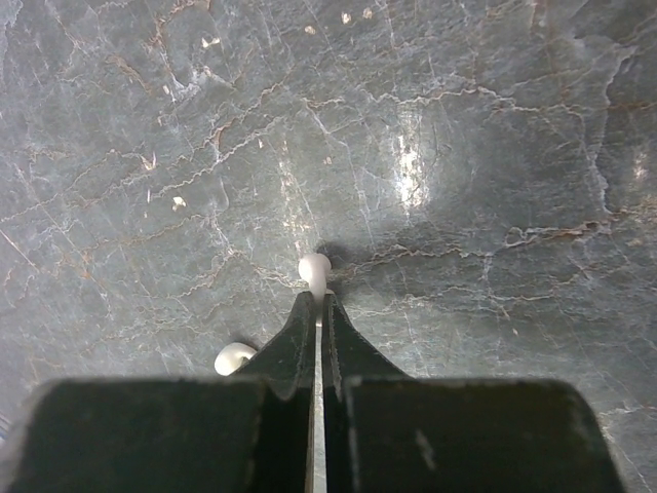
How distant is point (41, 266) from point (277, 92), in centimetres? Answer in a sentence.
A straight line from point (277, 92) to point (41, 266) would be 27.9 cm long.

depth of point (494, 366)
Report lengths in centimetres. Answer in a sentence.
The distance from the camera to point (494, 366) is 13.9 cm.

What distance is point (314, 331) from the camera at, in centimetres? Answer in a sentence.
The z-distance from the camera to point (314, 331) is 10.7 cm.

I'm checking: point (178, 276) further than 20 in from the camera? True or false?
false

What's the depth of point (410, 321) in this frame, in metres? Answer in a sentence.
Along the camera's viewing axis, point (410, 321) is 0.151 m out.

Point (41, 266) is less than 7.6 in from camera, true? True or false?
false

